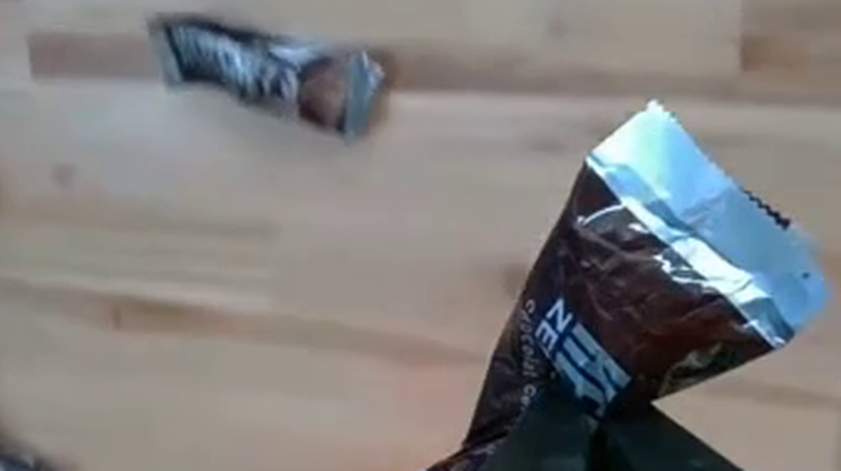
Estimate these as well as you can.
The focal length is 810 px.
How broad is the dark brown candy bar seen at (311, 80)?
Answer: 2.5 centimetres
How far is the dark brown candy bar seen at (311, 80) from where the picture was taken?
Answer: 27.4 centimetres
